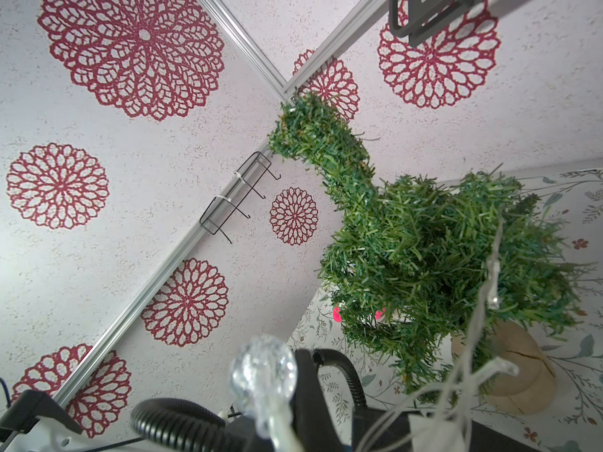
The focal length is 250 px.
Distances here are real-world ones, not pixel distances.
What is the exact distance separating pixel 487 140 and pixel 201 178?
2.196 ft

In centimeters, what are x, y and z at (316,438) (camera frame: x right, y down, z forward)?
(0.3, 4.5, 5.9)

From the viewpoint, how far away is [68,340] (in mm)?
534

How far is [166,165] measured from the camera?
61.7 cm

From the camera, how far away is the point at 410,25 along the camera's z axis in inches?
13.71

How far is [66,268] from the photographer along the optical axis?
1.738ft

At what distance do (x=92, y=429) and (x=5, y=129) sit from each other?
2.037 feet

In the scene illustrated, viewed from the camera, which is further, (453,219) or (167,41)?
(167,41)

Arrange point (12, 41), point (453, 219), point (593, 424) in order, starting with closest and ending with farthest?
point (453, 219) → point (593, 424) → point (12, 41)

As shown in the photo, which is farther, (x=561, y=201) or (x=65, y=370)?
(x=65, y=370)

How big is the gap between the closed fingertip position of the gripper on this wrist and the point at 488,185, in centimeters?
18.9

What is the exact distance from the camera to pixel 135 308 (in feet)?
1.888

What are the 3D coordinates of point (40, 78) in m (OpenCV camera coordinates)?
(-0.543, -0.286, 0.501)

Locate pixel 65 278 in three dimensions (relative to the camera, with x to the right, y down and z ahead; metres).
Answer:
(-0.509, 0.105, 0.529)

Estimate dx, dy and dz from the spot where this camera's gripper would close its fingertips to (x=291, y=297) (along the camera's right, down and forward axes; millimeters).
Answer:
(-32, 159, 699)

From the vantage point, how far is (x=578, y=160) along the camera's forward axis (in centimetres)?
46.7

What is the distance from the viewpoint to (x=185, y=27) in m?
0.633

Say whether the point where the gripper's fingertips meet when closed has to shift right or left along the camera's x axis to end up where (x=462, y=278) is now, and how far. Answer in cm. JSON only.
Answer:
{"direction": "right", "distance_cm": 14.3}

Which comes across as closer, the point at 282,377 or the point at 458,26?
the point at 282,377

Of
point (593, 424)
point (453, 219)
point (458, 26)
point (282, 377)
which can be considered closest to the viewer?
point (282, 377)

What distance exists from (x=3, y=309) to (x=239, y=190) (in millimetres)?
527

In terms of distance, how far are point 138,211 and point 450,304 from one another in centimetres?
64.4

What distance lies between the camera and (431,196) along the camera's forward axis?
0.715ft

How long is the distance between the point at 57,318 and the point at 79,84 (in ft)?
1.552

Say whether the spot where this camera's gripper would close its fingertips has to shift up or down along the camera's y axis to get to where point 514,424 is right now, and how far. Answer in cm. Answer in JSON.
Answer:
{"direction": "down", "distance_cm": 17.2}

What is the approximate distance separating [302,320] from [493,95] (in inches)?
25.14

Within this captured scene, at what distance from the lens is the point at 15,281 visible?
49.1cm
